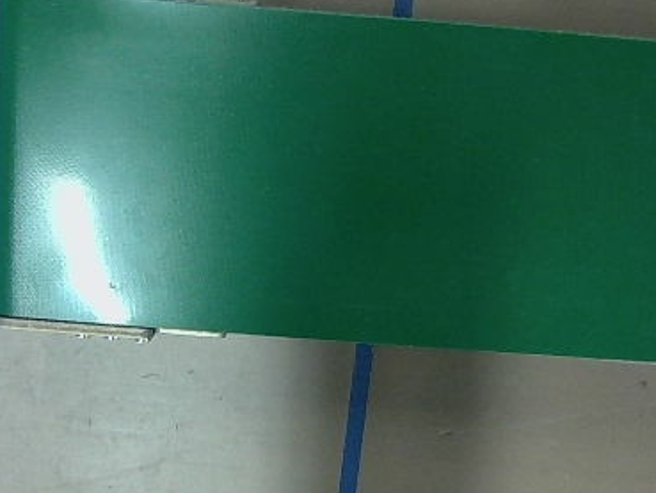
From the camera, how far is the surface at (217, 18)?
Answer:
362 mm
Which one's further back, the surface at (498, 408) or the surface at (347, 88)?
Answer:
The surface at (498, 408)
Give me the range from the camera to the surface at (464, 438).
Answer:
474 mm
